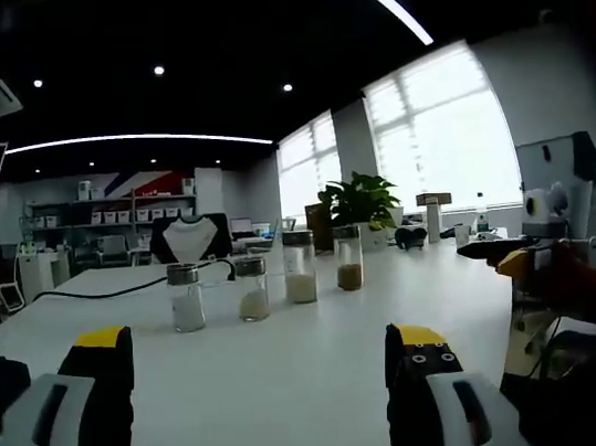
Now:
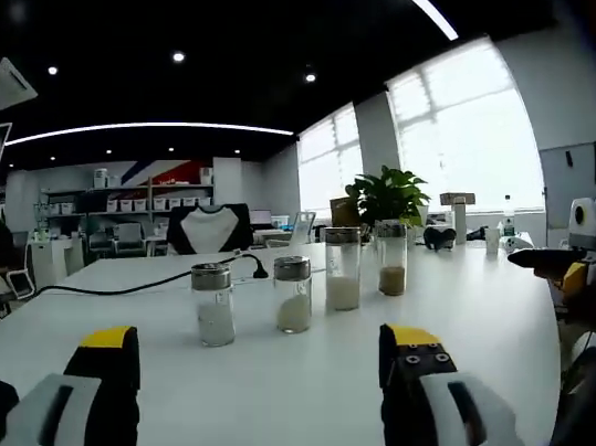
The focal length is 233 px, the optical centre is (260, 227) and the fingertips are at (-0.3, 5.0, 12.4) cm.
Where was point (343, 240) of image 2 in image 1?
[296, 242]
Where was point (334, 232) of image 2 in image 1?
[290, 235]
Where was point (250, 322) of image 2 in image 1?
[218, 313]
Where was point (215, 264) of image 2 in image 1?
[189, 265]
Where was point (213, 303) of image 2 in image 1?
[186, 295]
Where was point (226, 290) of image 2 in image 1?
[195, 284]
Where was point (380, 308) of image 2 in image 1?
[339, 301]
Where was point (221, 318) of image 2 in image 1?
[192, 308]
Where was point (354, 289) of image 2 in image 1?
[312, 285]
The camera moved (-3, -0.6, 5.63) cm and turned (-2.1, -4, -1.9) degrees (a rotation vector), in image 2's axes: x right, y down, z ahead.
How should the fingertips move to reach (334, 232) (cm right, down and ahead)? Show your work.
Same point in image 1: (290, 235)
Lens distortion: too large to triangulate
Depth by eye ≈ 31.7 cm
Right of the camera ≈ 10.4 cm
Down from the camera ≈ 0.7 cm
Offset = (right, down, depth) − fingertips = (10.4, 0.7, 31.7) − (-0.3, 5.0, 12.4) = (10.7, -4.3, 19.3) cm
Between the fingers? no
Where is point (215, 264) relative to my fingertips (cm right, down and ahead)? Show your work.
Same point in image 1: (189, 265)
Lens distortion: too large to triangulate
Depth by eye ≈ 25.7 cm
Right of the camera ≈ -5.1 cm
Down from the camera ≈ 4.2 cm
Offset = (right, down, depth) − fingertips = (-5.1, 4.2, 25.7) − (-0.3, 5.0, 12.4) = (-4.8, -0.8, 13.3) cm
Between the fingers? no
